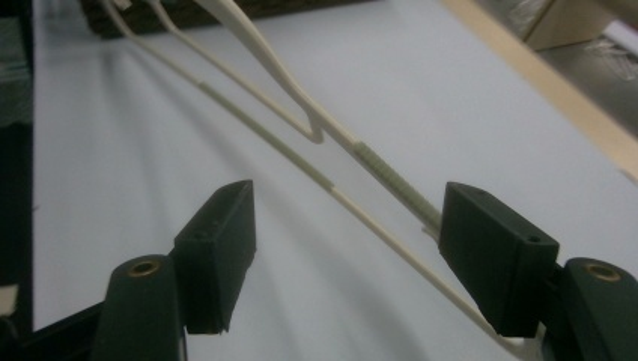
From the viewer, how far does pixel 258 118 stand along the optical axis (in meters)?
0.306

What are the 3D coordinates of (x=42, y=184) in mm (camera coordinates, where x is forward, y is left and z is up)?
(245, 208, -3)

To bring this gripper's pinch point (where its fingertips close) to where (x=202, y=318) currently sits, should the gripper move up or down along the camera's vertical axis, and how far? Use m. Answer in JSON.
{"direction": "down", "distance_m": 0.023}

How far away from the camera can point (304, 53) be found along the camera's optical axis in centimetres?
36.8

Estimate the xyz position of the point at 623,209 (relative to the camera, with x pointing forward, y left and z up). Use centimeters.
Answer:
(29.7, -27.9, -2.7)

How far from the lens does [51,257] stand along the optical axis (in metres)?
0.217

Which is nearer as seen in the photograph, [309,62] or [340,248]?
[340,248]

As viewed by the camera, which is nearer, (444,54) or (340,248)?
(340,248)

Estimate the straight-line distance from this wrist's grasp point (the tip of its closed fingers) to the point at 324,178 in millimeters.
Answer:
161

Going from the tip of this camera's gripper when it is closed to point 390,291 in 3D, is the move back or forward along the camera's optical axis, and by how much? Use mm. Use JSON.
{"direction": "forward", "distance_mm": 118}

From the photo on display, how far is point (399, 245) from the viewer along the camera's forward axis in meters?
0.244

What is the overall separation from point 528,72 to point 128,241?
1.634 feet

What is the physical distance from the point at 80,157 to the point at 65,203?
0.141 feet

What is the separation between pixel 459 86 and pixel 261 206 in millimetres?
266

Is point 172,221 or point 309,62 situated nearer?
point 172,221

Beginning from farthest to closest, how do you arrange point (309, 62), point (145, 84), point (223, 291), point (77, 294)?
point (309, 62) → point (145, 84) → point (77, 294) → point (223, 291)

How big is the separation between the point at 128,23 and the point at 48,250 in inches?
9.48

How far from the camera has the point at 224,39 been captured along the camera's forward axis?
1.194ft

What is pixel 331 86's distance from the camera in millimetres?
342

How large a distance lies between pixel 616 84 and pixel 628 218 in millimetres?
1858

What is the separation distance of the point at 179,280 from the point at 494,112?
1.212 ft

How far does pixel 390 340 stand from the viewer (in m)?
0.213

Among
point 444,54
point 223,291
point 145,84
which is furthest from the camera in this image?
point 444,54

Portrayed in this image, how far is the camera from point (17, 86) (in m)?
1.140

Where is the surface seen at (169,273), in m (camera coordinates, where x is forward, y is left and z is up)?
(0.064, 0.029, -0.018)

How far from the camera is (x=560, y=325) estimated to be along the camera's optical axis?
0.066 m

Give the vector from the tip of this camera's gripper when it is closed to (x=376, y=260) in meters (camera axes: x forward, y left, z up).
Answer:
(0.129, -0.034, -0.053)
